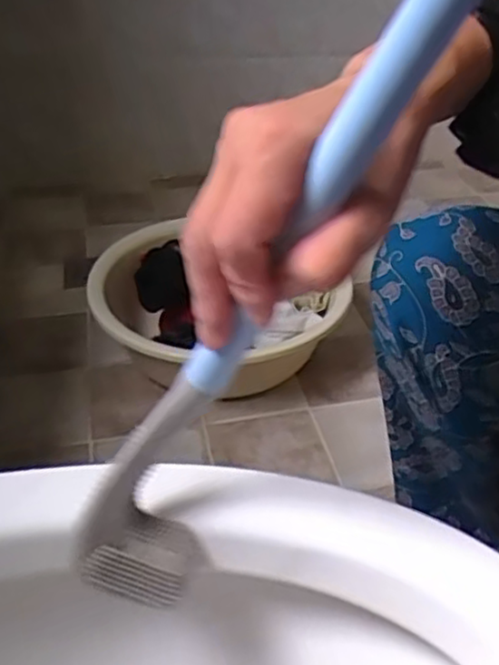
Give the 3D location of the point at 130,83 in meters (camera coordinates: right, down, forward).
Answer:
(-0.279, -0.575, 1.522)

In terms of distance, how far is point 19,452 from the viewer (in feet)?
3.029

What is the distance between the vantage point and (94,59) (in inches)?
55.85

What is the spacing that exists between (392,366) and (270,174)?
0.262 m

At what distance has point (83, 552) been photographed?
0.337m

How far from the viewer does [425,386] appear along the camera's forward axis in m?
0.437

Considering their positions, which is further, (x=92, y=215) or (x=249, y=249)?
(x=92, y=215)

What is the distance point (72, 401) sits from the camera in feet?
3.302

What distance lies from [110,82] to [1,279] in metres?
0.547

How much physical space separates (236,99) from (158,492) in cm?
151.5

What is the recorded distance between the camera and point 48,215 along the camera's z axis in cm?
145.1

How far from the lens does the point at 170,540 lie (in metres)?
0.359

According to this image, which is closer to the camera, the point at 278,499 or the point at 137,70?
the point at 278,499

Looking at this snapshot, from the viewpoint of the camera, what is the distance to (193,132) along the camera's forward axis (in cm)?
173.8

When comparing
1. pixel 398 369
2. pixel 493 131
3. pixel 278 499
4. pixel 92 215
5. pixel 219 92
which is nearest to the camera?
pixel 493 131

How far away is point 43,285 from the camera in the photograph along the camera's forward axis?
4.058 feet

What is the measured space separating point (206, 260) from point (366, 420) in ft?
2.418

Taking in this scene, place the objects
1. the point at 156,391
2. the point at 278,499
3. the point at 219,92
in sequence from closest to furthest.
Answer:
the point at 278,499 < the point at 156,391 < the point at 219,92

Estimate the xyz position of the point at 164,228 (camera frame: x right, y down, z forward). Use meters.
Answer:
(-0.141, -0.174, 1.122)

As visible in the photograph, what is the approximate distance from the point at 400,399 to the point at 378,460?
0.416 metres

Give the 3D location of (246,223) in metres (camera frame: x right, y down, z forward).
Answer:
(-0.001, -0.041, 0.252)

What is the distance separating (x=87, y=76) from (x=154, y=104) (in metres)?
0.194

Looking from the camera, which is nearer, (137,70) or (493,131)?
(493,131)
